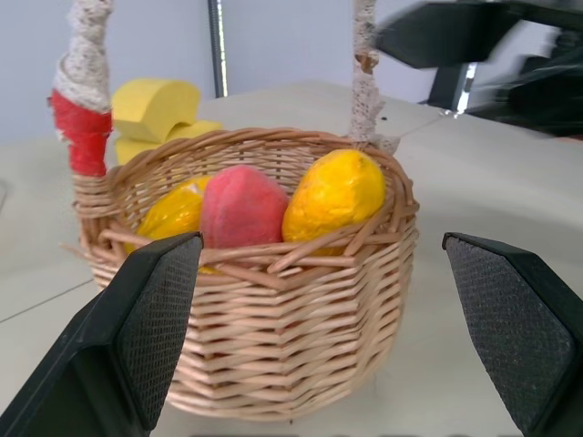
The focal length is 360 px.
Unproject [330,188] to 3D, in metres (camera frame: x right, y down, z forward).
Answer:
(0.019, -0.016, 0.179)

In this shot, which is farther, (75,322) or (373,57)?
(373,57)

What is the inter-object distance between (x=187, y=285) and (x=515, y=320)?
0.246 ft

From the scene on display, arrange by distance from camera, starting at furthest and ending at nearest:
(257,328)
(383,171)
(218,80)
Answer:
1. (218,80)
2. (383,171)
3. (257,328)

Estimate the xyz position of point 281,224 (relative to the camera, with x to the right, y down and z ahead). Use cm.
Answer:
(-0.6, 0.2, 21.2)

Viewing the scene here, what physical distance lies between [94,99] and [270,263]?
97 mm

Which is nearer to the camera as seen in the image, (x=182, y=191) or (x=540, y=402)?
(x=540, y=402)

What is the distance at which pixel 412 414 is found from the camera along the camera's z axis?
0.19 metres

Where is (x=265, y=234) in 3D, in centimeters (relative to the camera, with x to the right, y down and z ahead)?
(-1.5, 0.8, 20.8)

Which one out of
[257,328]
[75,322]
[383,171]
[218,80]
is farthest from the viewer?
[218,80]

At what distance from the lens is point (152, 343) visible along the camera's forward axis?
0.07 metres

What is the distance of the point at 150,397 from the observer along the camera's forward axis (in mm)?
69

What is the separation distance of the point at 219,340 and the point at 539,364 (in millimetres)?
127

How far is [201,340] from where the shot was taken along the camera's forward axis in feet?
0.52

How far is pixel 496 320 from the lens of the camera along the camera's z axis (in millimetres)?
79

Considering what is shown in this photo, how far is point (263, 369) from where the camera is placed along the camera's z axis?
0.550ft

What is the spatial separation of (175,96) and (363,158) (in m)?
0.33

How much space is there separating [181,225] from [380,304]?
0.429 feet

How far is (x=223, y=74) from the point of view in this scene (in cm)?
99.7

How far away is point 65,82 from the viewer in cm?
14.2

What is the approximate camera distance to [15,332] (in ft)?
0.78

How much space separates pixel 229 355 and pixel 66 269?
0.20 meters

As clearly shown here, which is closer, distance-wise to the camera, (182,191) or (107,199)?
(107,199)
